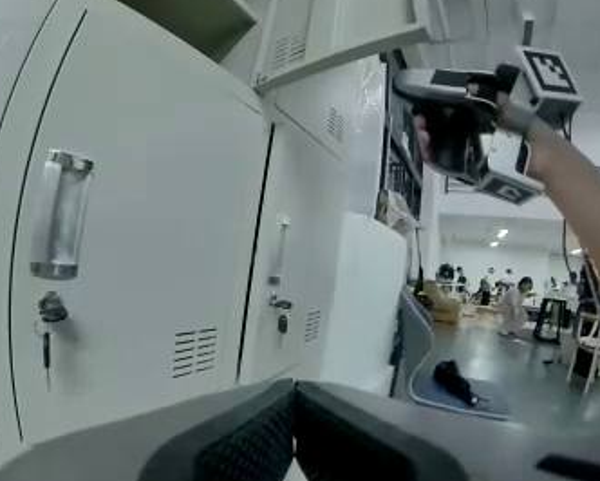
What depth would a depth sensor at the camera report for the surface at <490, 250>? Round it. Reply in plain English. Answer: The surface at <490, 250> has a depth from the camera of 16 feet.
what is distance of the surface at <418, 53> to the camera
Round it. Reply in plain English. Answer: Seen from the camera, the surface at <418, 53> lies at a depth of 14 feet.
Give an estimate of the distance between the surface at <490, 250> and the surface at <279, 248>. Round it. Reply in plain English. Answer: A string stretched from the surface at <490, 250> to the surface at <279, 248> would measure 20 feet.
